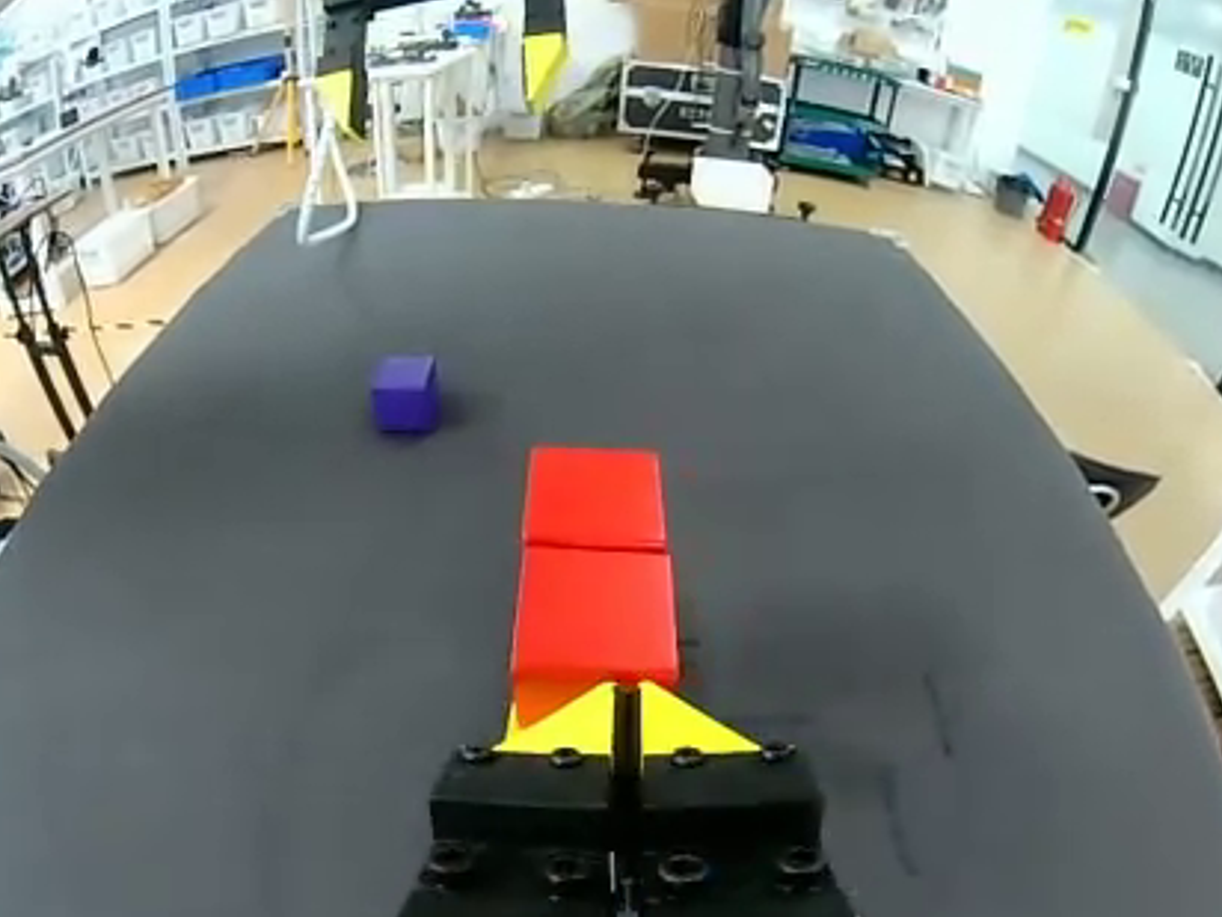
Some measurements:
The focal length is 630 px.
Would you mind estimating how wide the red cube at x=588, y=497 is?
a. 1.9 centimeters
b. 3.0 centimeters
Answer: b. 3.0 centimeters
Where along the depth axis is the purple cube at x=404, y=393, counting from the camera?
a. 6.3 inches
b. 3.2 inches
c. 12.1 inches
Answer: c. 12.1 inches
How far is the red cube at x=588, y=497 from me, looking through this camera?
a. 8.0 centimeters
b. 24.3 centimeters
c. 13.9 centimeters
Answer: c. 13.9 centimeters
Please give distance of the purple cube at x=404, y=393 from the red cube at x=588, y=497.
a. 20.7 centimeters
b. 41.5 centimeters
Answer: a. 20.7 centimeters
